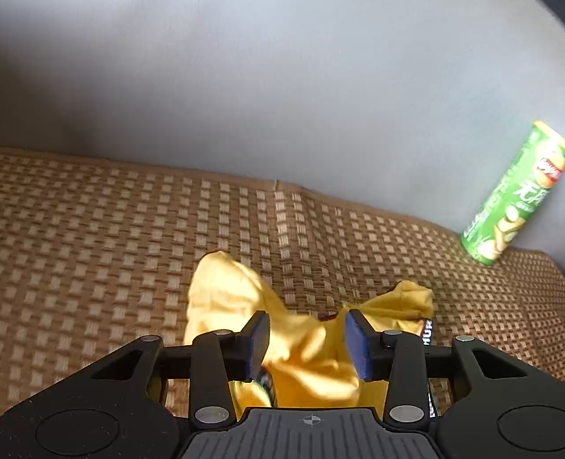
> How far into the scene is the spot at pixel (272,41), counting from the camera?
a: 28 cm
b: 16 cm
a: 28 cm
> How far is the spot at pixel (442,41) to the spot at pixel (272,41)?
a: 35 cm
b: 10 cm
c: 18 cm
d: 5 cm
c: 18 cm
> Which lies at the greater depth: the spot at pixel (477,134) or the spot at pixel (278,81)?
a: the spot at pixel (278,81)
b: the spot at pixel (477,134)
b: the spot at pixel (477,134)
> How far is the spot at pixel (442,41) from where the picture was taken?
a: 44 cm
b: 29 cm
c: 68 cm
b: 29 cm
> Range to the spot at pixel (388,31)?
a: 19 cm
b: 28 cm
b: 28 cm
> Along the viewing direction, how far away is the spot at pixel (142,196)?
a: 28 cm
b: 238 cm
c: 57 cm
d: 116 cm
a: 28 cm
